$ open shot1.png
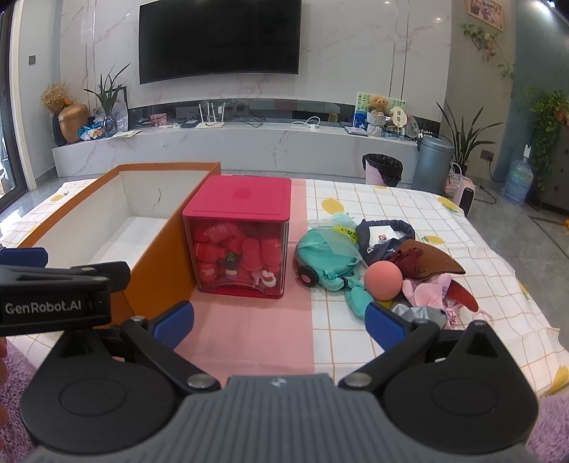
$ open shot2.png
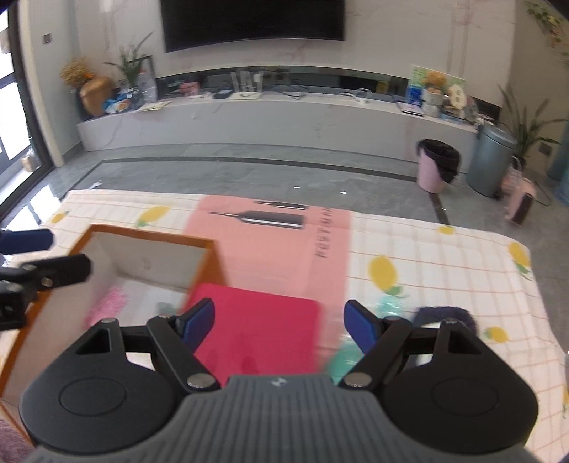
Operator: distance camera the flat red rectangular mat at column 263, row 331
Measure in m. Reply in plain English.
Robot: 0.21 m, roughly.
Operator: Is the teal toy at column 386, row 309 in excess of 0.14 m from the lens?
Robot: yep
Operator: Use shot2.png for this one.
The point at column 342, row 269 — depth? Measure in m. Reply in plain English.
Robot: Close to 0.39 m.
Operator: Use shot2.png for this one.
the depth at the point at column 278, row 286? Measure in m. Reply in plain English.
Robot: Around 0.37 m.
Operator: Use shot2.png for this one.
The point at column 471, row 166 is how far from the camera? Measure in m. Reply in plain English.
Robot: It's roughly 1.26 m from the lens.
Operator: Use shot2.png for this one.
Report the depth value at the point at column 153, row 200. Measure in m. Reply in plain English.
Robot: 0.53 m from the camera.
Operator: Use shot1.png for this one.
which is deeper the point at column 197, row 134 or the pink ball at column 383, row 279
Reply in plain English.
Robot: Probably the point at column 197, row 134.
